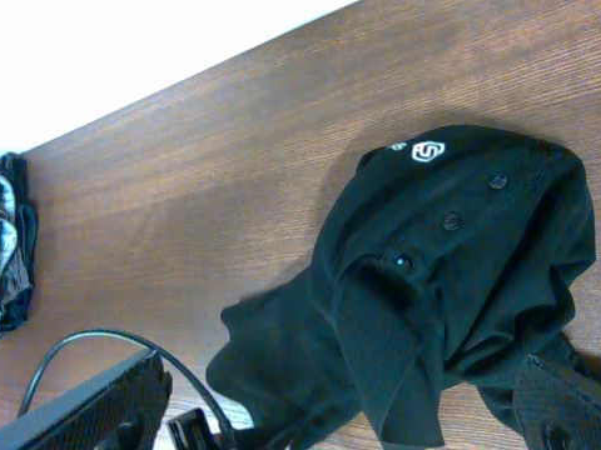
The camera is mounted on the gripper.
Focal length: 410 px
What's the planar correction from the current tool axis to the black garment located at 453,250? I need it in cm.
You'd move 7.1 cm right and 5.2 cm down.

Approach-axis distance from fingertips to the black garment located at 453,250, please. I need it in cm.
About 15.8 cm, forward only.

